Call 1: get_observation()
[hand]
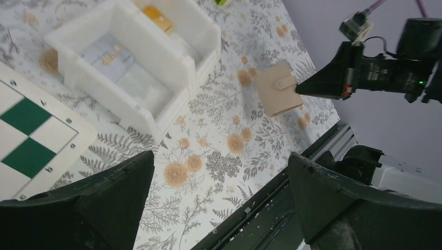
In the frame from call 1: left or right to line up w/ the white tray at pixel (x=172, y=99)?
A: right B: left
B
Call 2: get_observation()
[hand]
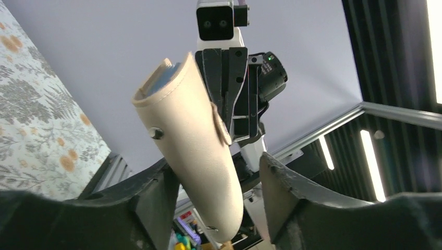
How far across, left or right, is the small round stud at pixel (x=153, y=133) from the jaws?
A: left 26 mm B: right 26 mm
A
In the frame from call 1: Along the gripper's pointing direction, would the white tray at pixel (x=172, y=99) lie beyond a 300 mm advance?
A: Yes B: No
B
